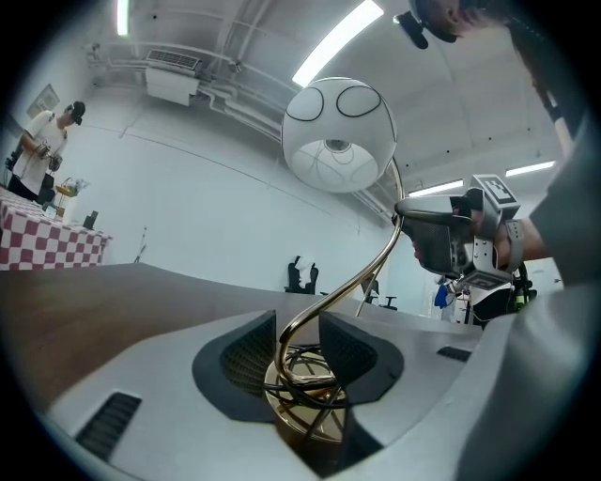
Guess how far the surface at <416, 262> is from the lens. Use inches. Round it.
About 125 in.

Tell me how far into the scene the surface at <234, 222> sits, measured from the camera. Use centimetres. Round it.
About 185 cm.

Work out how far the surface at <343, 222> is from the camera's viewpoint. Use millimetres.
About 3069 mm.

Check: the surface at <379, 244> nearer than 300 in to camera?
Yes.

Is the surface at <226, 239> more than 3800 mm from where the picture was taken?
No.

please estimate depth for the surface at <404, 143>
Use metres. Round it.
About 2.22 m.

